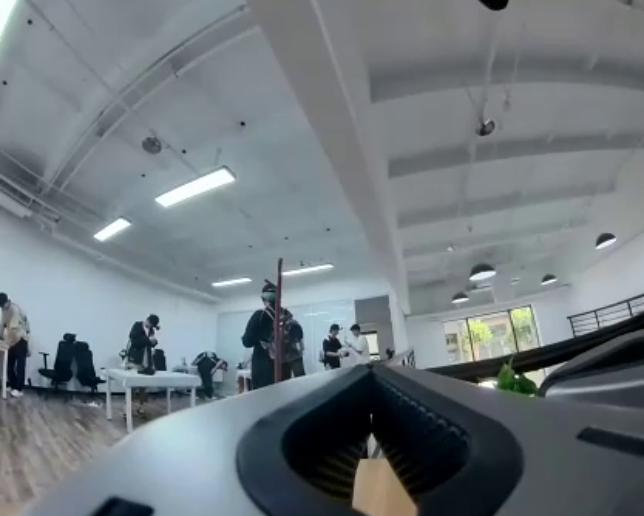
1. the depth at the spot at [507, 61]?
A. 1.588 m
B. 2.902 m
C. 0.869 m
A
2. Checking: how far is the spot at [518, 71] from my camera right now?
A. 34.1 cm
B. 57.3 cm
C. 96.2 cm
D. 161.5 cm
D
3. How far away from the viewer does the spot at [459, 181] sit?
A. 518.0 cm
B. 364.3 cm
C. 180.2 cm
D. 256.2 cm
B
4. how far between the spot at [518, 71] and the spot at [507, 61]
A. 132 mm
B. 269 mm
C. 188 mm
C
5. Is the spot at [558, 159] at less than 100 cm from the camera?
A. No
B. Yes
A
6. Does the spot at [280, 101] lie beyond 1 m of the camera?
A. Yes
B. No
A
